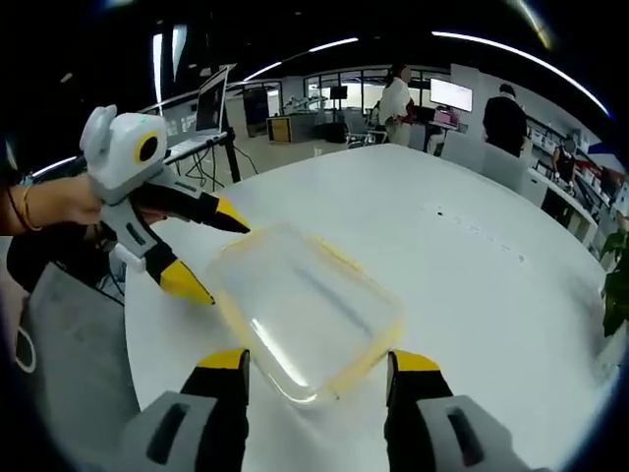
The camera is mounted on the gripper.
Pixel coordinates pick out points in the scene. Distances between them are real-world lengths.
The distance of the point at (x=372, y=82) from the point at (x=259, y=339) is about 594.7 cm.
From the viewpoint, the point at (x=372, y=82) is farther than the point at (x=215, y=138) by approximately 331.2 cm.
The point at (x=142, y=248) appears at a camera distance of 12.1 cm.
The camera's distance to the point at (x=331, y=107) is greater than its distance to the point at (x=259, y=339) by 397.9 cm.
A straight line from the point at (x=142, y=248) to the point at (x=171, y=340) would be 13.3 cm long.
